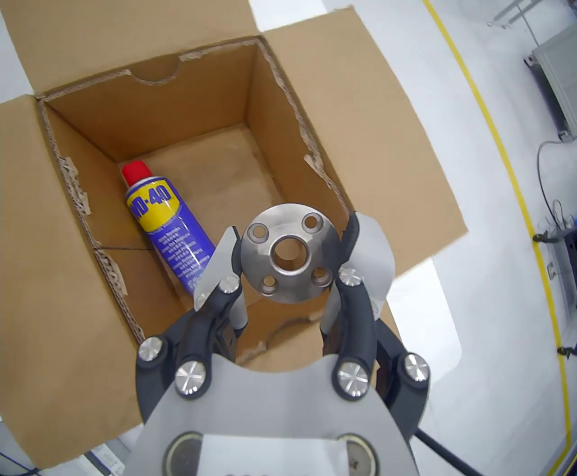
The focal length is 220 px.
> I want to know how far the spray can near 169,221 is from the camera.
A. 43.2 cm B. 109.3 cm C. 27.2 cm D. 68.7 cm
C
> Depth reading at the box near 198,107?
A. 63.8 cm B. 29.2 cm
B
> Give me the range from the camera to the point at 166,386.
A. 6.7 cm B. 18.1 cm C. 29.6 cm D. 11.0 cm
A
